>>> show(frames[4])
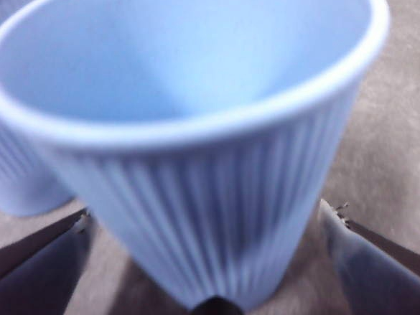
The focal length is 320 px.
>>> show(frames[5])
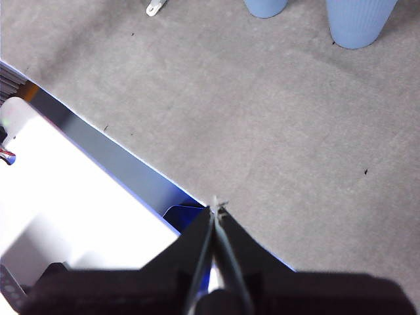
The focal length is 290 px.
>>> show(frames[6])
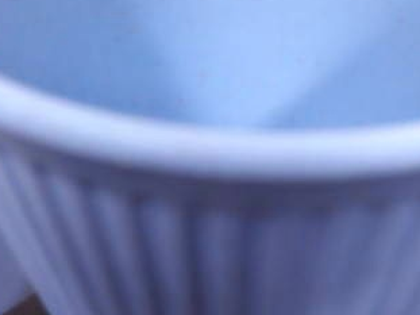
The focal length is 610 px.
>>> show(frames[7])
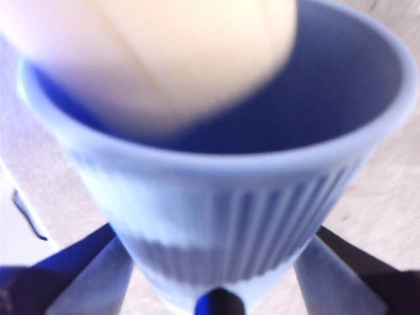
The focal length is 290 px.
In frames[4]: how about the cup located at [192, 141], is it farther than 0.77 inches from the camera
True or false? true
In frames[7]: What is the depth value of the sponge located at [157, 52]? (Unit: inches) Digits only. 4.0
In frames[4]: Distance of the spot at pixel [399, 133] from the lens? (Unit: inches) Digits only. 7.1
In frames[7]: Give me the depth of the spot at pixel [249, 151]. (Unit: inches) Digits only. 5.0
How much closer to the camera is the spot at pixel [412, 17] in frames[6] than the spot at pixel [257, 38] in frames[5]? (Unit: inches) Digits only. 12.0
